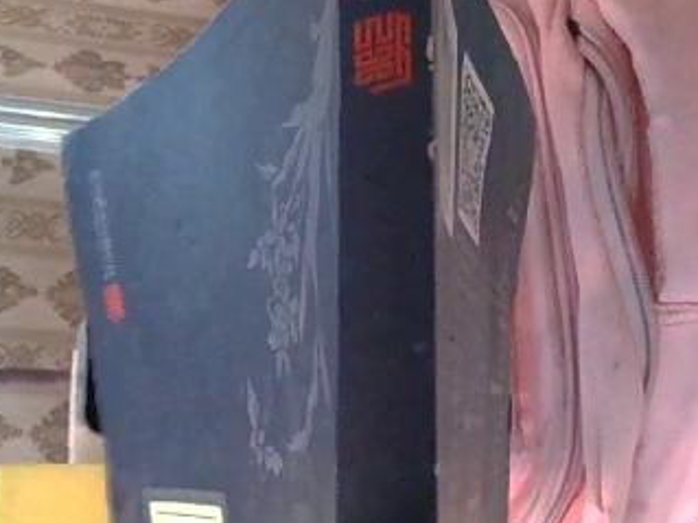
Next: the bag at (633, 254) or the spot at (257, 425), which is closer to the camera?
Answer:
the spot at (257, 425)
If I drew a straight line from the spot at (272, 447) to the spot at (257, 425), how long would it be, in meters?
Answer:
roughly 0.005 m
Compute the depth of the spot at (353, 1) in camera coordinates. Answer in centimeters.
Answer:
roughly 8.1 cm
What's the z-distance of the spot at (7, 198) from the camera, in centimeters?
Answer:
roughly 89.2 cm
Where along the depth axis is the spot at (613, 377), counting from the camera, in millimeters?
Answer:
roughly 284 mm
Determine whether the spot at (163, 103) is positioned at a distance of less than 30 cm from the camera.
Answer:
yes
